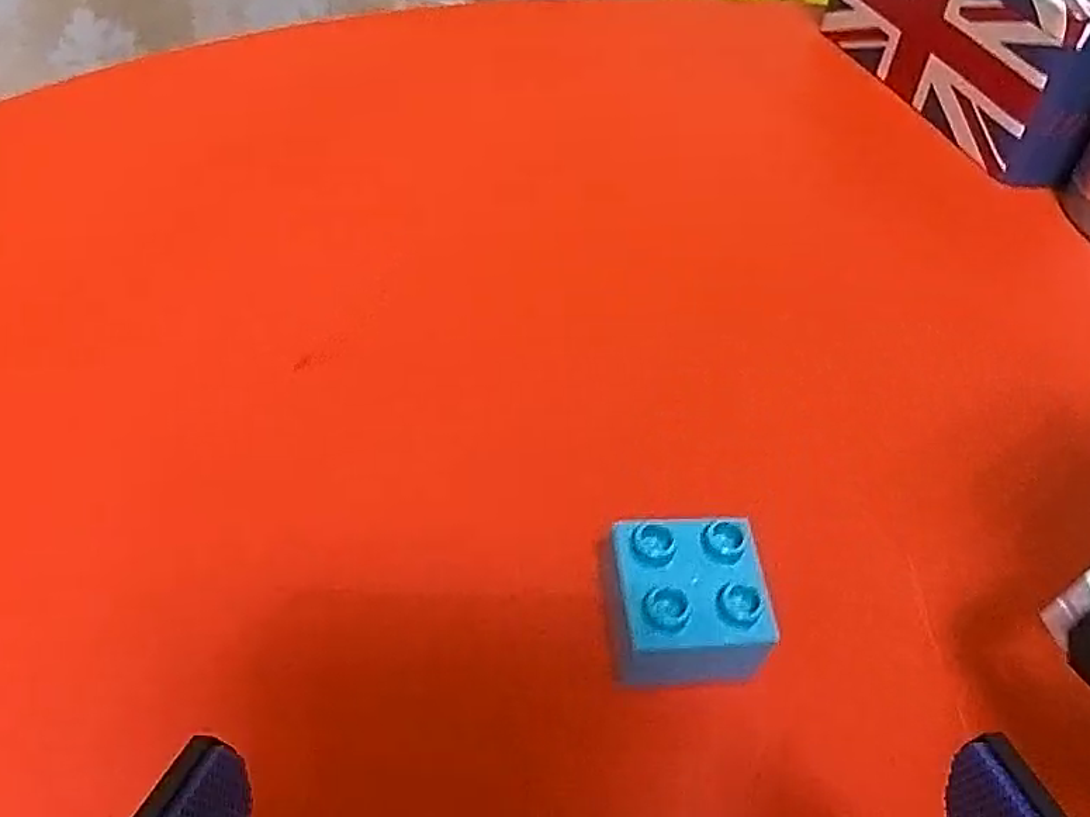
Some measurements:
> Would a sticker reading 'bigger of the pair' be misplaced if it went on the blue toy brick at [687, 598] rather than the Union Jack tissue box at [1014, 63]? Answer in JSON.
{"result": "yes"}
> Scanned at equal distance, which of the Union Jack tissue box at [1014, 63] or the blue toy brick at [687, 598] would fill fewer pixels of a time-of-flight sensor's image? Answer in JSON.
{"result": "the blue toy brick"}
> For the quickest grab of the Union Jack tissue box at [1014, 63], should the gripper parked at the right or left edge of the picture be used? Answer in JSON.
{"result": "right"}
